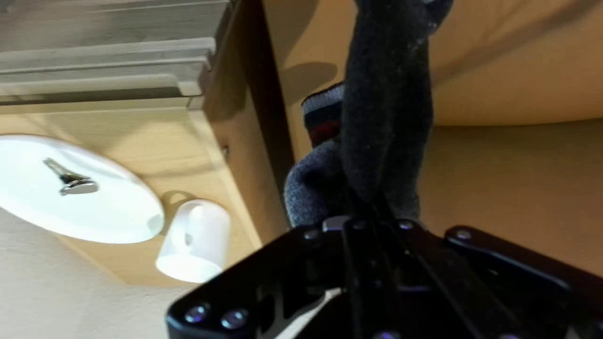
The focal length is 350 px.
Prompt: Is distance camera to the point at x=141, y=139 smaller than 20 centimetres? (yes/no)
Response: No.

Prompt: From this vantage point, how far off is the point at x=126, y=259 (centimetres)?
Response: 70.3 centimetres.

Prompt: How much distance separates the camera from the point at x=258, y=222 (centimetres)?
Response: 58.9 centimetres.

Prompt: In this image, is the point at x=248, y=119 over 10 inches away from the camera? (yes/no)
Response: Yes.

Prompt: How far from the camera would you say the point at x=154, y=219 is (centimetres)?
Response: 55.3 centimetres.

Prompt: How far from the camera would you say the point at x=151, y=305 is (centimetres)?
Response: 79.5 centimetres.

